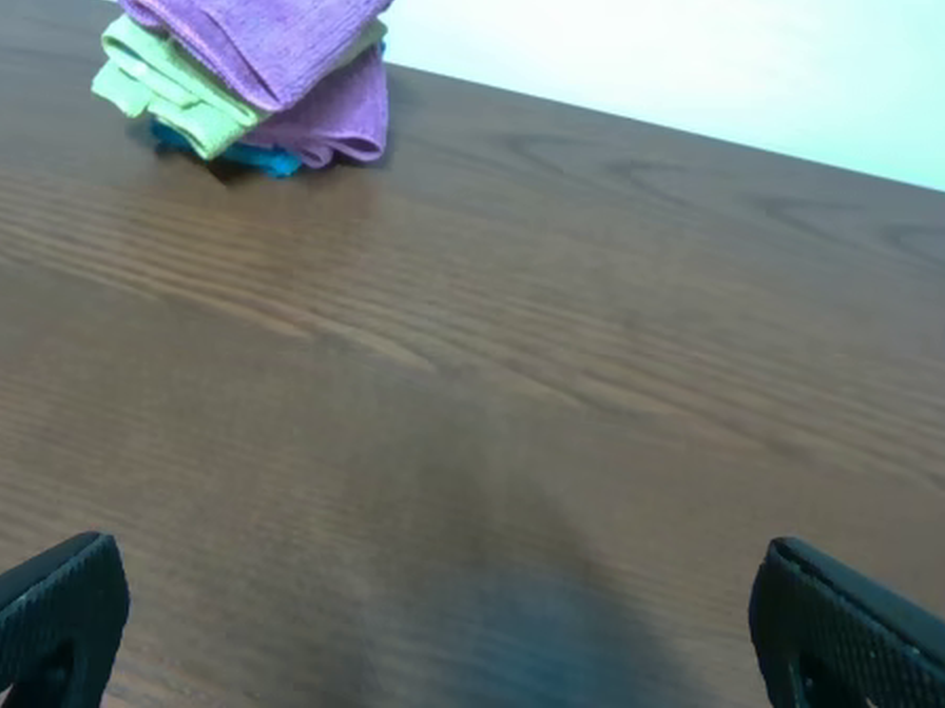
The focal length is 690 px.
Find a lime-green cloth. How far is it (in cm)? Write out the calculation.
Location: (155, 83)
Endpoints: (104, 46), (234, 139)
Size in pixels = sqrt((234 - 104)^2 + (139 - 46)^2) = 160 px
Physical size ≈ 8.9 cm
Depth = focal length * physical size / size in pixels = 690 * 8.9 / 160 = 38.4 cm
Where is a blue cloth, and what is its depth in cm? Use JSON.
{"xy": [275, 161], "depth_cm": 42.4}
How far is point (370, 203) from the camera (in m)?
0.42
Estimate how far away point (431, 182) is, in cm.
45.5
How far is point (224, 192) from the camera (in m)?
0.41
